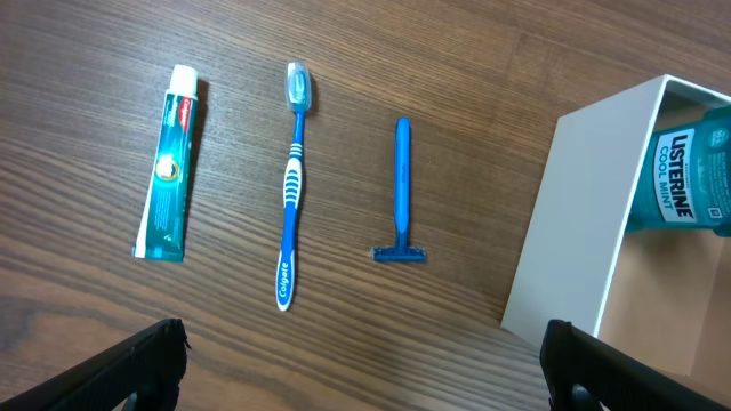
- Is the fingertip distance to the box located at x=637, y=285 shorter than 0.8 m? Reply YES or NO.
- YES
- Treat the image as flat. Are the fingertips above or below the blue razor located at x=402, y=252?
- below
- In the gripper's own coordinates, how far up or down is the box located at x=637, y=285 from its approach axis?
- down 0.131 m
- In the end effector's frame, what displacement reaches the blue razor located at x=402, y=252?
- right 0.029 m / down 0.088 m / forward 0.174 m
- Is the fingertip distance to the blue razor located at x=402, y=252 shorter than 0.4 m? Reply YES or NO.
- YES
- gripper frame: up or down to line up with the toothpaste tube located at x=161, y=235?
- down
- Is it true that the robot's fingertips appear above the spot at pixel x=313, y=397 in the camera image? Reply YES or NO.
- YES
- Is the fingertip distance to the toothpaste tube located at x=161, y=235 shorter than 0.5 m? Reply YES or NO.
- YES
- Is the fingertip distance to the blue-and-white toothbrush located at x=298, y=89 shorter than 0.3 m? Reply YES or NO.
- YES
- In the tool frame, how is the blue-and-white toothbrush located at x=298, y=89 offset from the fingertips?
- left 0.050 m / up 0.029 m / forward 0.214 m
